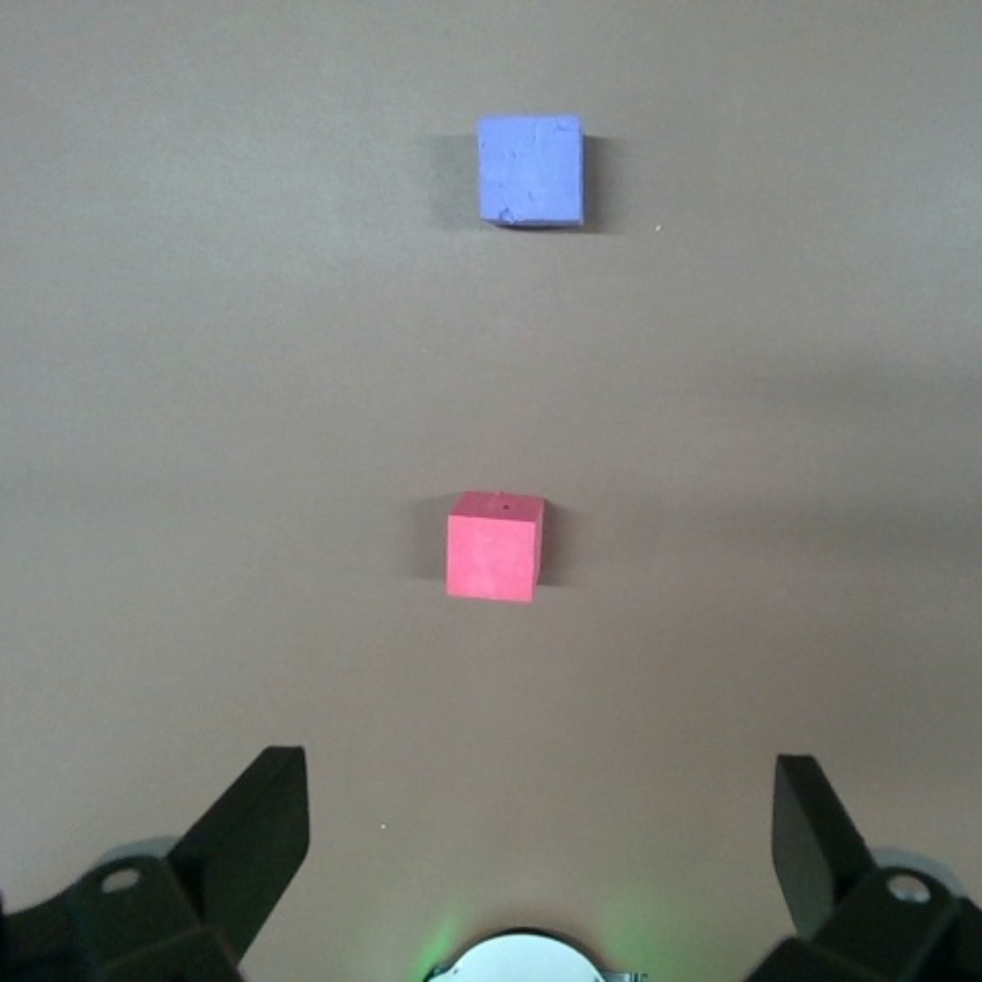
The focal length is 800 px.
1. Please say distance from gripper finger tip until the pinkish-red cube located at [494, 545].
38.1 cm
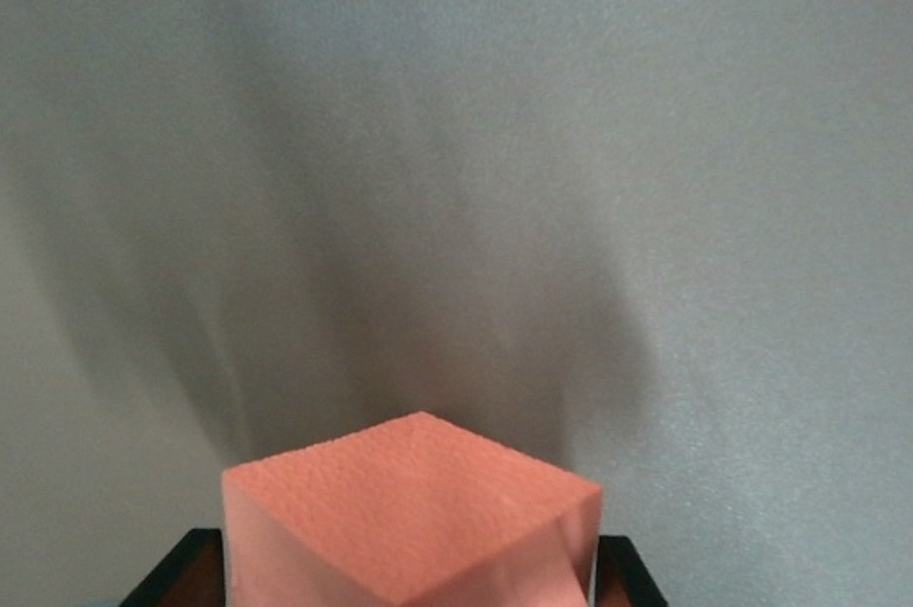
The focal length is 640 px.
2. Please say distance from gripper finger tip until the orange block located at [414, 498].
4.5 cm
